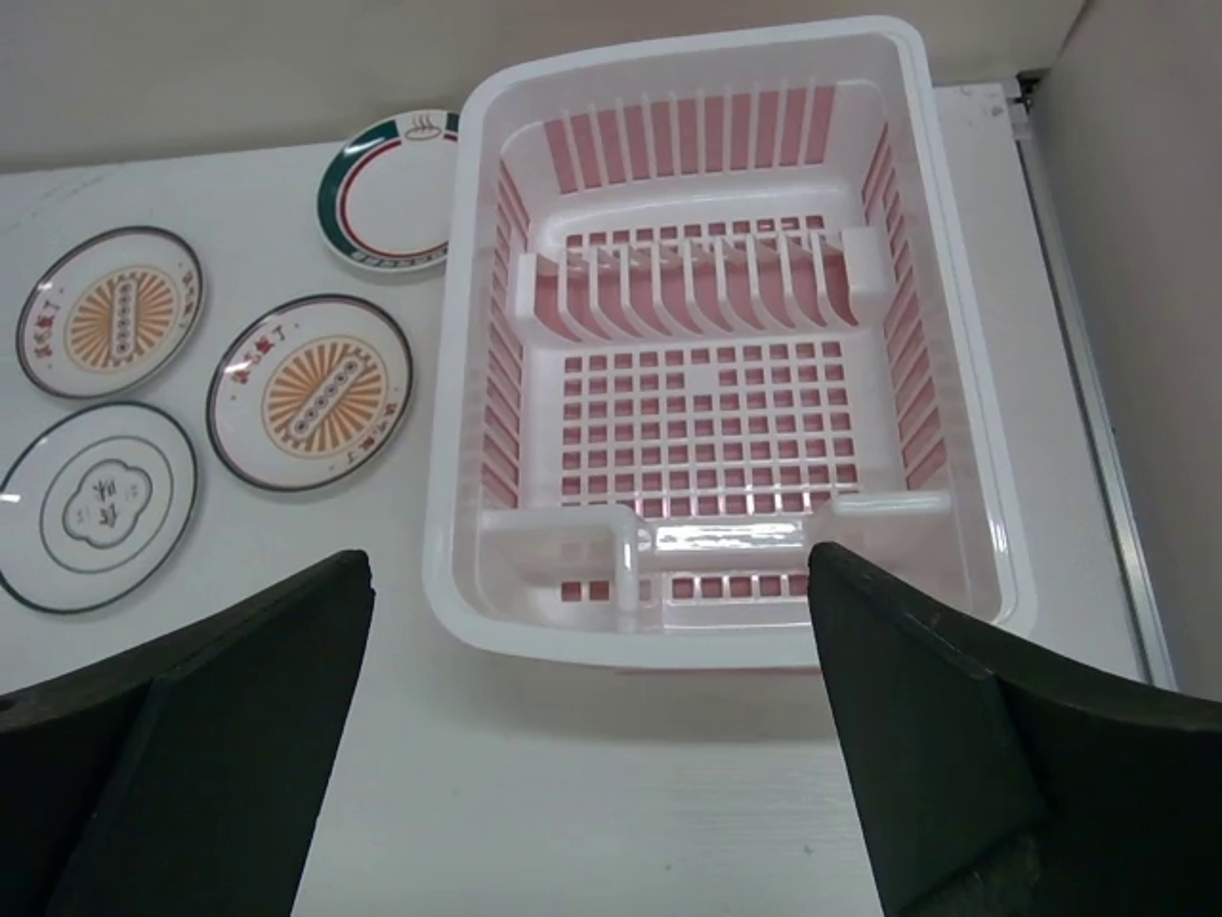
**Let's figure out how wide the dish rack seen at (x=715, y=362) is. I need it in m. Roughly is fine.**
0.31 meters

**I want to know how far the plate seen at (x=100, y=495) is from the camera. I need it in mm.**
618 millimeters

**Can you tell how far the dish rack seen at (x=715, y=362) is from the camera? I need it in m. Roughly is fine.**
0.58 meters

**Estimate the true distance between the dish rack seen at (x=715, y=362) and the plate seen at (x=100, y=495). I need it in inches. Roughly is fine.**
20 inches

